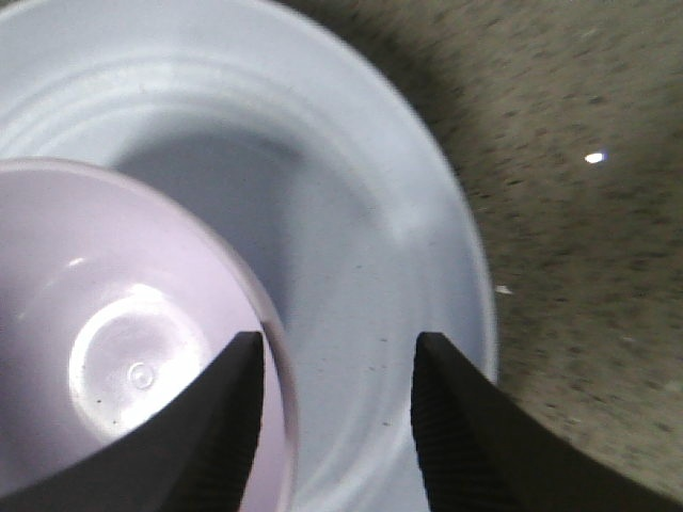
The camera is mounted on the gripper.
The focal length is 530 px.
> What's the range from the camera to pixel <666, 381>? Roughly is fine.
Around 17 cm.
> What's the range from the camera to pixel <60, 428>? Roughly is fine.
Around 17 cm.
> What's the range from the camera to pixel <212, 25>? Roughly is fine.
Around 17 cm.
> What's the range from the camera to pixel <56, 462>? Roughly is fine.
Around 17 cm.
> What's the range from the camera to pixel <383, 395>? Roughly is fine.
Around 17 cm.
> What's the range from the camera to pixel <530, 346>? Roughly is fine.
Around 17 cm.
